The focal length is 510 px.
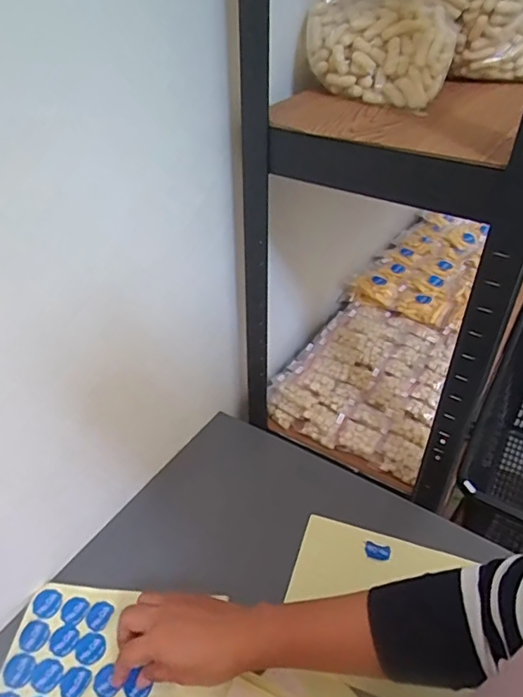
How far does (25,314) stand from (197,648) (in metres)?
0.356

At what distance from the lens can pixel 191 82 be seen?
0.476 metres

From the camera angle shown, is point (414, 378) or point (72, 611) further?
point (414, 378)

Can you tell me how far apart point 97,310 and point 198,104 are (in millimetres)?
241

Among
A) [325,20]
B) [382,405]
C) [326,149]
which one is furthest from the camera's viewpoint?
[382,405]

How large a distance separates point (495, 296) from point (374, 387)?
0.342 meters

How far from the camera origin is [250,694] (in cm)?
48.1

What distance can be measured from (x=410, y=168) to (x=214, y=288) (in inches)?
11.14

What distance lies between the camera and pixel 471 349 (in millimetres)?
511

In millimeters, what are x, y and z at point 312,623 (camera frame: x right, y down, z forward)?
(44, 236, 451)

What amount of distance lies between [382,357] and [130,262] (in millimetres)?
446

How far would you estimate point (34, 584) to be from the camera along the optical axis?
1.799ft

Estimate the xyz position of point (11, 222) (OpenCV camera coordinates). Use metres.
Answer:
(-0.251, -0.128, 0.517)

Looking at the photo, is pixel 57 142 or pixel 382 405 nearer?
pixel 57 142

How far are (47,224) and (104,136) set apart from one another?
0.355 feet

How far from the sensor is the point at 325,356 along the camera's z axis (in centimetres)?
82.2

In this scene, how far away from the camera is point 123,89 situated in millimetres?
482

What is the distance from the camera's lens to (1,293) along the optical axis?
1.703 feet

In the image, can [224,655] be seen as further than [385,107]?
No

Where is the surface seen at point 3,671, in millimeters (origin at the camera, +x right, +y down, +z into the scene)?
(-243, 303, 500)

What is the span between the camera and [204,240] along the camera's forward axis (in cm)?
59.7

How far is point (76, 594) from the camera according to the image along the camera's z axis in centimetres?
55.4

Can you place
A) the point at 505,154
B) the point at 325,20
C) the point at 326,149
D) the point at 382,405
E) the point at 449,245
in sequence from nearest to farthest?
the point at 505,154, the point at 326,149, the point at 325,20, the point at 382,405, the point at 449,245
